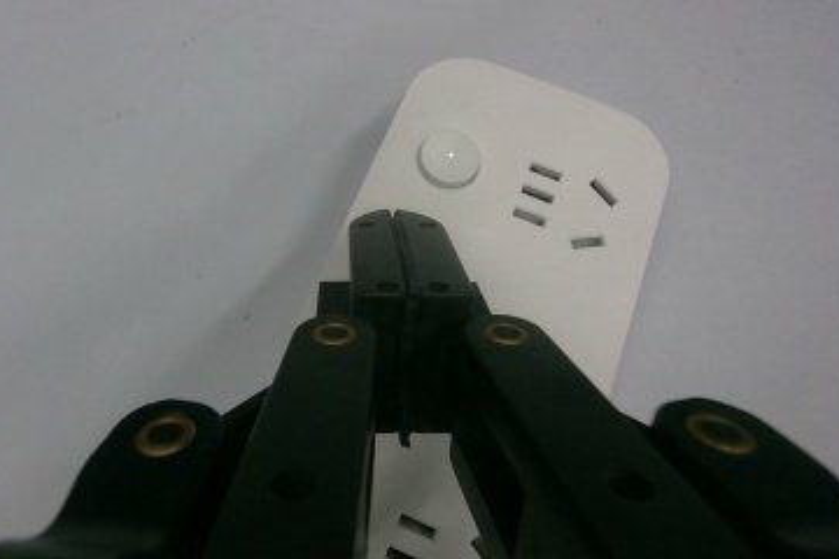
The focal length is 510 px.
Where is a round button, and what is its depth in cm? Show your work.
Position in the image: (446, 159)
Edges: (418, 158), (478, 158)
Apparent span = 478 − 418 = 60 px
Real span ≈ 1.5 cm
Depth = focal length × real span ÷ apparent span = 510 × 1.5 ÷ 60 = 12.8 cm
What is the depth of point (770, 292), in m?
0.147
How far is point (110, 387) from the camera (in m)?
0.137
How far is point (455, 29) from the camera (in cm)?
17.4
